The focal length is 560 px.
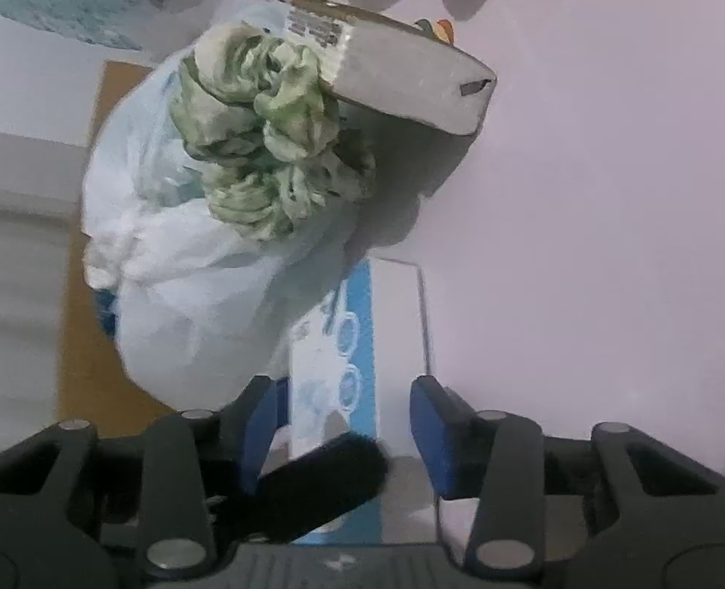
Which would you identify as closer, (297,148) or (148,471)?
(148,471)

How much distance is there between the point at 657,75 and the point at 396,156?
11.1 cm

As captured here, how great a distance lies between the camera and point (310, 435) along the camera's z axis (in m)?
0.196

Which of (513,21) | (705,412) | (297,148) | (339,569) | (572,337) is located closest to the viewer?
(339,569)

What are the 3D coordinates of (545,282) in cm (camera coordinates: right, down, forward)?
(4.3, -0.3, 12.6)

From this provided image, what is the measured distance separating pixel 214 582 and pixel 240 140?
0.547 feet

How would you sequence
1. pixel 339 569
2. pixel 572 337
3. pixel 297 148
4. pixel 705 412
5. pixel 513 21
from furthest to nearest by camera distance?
pixel 297 148, pixel 513 21, pixel 572 337, pixel 705 412, pixel 339 569

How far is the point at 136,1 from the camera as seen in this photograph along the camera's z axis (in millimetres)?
1705

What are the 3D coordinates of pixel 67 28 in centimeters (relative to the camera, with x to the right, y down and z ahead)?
(-110.1, -99.4, 171.4)

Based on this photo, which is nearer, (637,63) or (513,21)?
(637,63)

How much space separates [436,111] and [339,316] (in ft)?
0.250

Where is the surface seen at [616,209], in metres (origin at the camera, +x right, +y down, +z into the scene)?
(0.053, -0.017, 0.108)

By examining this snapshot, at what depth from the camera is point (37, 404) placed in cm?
145.0

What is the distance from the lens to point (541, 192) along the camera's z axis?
0.129 m

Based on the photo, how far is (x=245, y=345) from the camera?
23.6 centimetres

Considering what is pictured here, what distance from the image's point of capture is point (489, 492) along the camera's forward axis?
73 millimetres

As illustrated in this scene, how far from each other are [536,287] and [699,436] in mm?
55

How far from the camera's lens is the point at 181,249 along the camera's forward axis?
8.33 inches

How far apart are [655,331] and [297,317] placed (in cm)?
15.9

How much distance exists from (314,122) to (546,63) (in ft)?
0.240

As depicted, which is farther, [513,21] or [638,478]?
[513,21]

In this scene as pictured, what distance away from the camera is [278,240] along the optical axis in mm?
211

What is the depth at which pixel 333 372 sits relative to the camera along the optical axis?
190 millimetres
